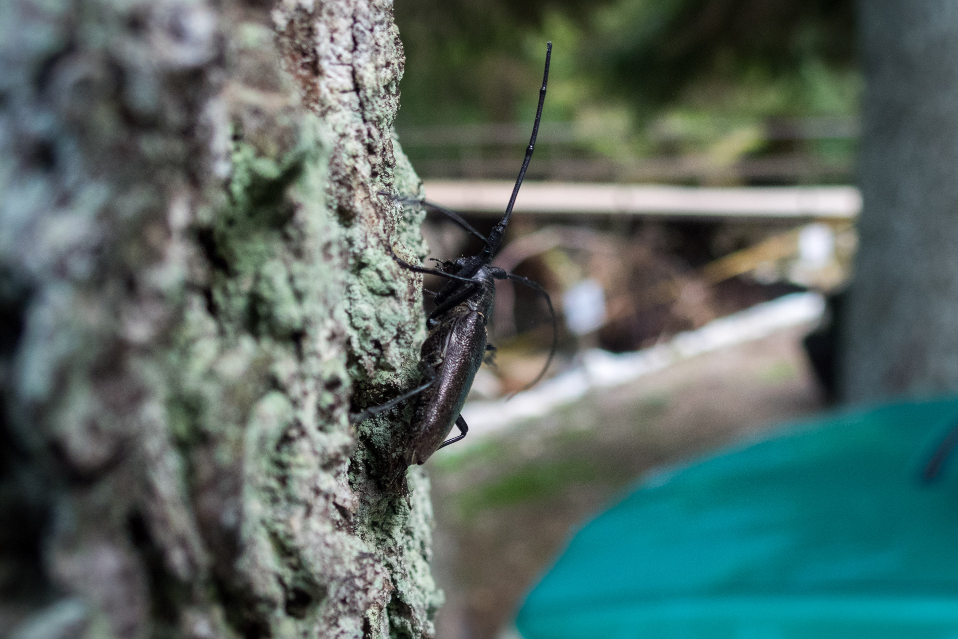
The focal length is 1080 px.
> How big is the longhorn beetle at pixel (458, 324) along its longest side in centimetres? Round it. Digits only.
5
